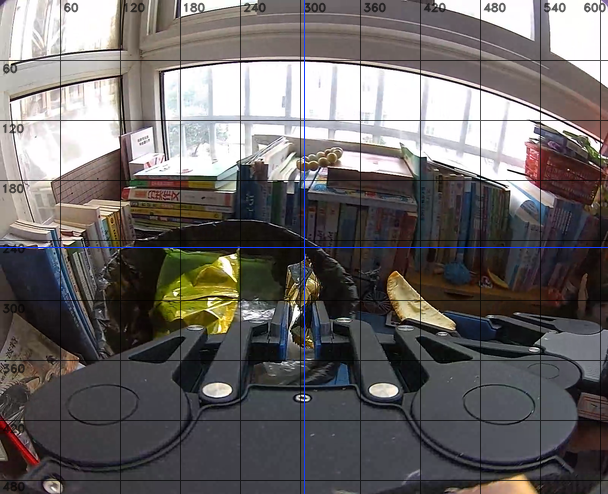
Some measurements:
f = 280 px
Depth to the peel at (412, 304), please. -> 23.1 cm
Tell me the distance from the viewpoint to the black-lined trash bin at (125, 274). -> 31.3 cm
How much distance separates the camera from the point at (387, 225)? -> 52.5 cm
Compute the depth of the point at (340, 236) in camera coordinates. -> 55.8 cm
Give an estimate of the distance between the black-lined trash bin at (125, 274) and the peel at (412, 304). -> 33.4 cm
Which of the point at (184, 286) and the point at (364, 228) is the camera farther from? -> The point at (364, 228)
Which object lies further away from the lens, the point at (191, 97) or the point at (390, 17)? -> The point at (191, 97)
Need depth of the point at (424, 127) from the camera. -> 65.1 cm
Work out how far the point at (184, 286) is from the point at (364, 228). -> 35.1 cm
